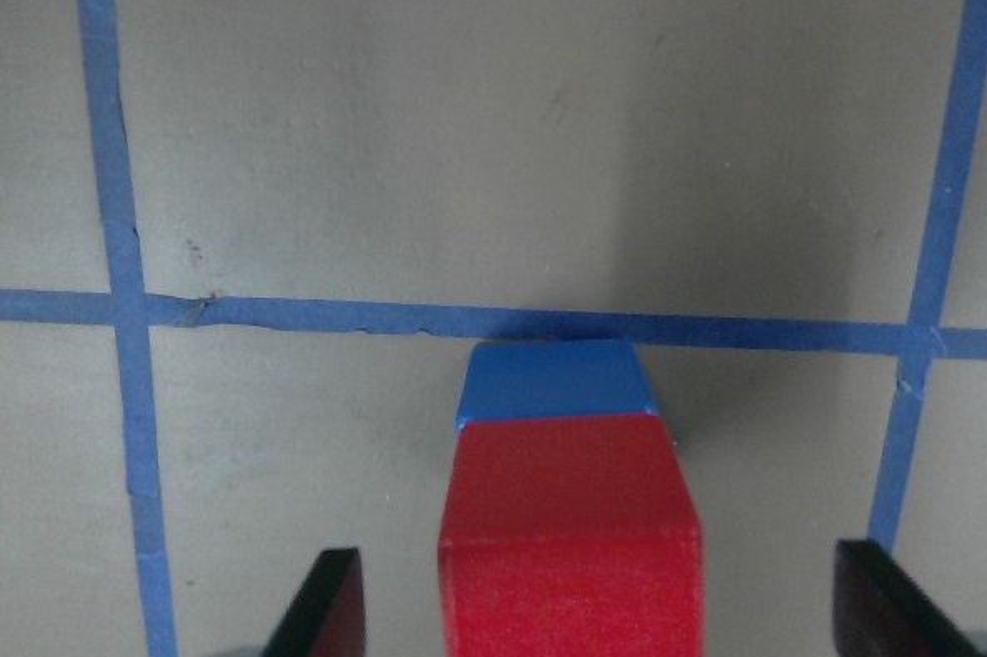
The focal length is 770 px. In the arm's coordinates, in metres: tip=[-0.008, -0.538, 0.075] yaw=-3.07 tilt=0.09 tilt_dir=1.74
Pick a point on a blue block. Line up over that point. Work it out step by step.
Blue block: pixel (553, 380)
Where the gripper would land: (592, 561)
Offset right in the picture ~ -0.006 m
Offset up in the picture ~ 0.023 m
Picture right, in the arm's axes = (cos(yaw), sin(yaw)) = (cos(-3.07), sin(-3.07)) = (-0.997, -0.072)
Picture up, in the arm's axes = (-sin(yaw), cos(yaw)) = (0.072, -0.997)
Move = offset right * picture right + offset up * picture up = -0.006 * (-0.997, -0.072) + 0.023 * (0.072, -0.997) = (0.008, -0.022) m
Target = tip + move = (-0.008, -0.538) + (0.008, -0.022) = (0.000, -0.560) m
Distance to move = sqrt(0.008**2 + (-0.022)**2) = 0.023 m
Lined up already (within 0.02 m)? 0.023 >= 0.02, so no
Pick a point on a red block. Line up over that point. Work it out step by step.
Red block: pixel (570, 551)
Where the gripper would land: (592, 561)
Offset right in the picture ~ -0.005 m
Offset up in the picture ~ 0.011 m
Picture right, in the arm's axes = (cos(yaw), sin(yaw)) = (cos(-3.07), sin(-3.07)) = (-0.997, -0.072)
Picture up, in the arm's axes = (-sin(yaw), cos(yaw)) = (0.072, -0.997)
Move = offset right * picture right + offset up * picture up = -0.005 * (-0.997, -0.072) + 0.011 * (0.072, -0.997) = (0.006, -0.011) m
Target = tip + move = (-0.008, -0.538) + (0.006, -0.011) = (-0.002, -0.549) m
Distance to move = sqrt(0.006**2 + (-0.011)**2) = 0.013 m
Lined up already (within 0.02 m)? 0.013 < 0.02, so yes
